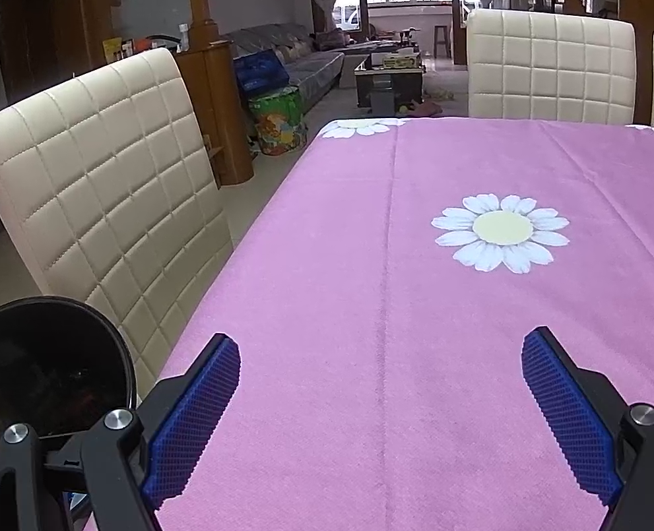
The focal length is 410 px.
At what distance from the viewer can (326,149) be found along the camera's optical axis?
0.59 m

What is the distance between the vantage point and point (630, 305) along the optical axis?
24.5 cm

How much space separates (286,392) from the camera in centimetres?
24.8

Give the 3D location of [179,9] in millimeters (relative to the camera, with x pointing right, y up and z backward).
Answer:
(-1227, 1925, -2551)

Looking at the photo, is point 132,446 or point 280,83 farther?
point 280,83

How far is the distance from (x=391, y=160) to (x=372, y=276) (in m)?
0.24

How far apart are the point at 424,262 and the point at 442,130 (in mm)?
357

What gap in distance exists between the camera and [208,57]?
200.9cm

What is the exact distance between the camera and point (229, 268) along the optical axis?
0.37 metres

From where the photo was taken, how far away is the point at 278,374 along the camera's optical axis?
259mm

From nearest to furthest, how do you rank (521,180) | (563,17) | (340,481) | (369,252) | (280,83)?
1. (340,481)
2. (369,252)
3. (521,180)
4. (563,17)
5. (280,83)

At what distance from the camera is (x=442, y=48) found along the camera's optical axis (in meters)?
4.98

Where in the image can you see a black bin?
(32, 390)

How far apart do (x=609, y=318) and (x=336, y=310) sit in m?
0.20

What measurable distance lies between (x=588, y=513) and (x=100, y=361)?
1.182 feet

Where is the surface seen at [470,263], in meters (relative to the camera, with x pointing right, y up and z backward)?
(0.118, 0.000, -0.323)

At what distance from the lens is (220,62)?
2.06 metres
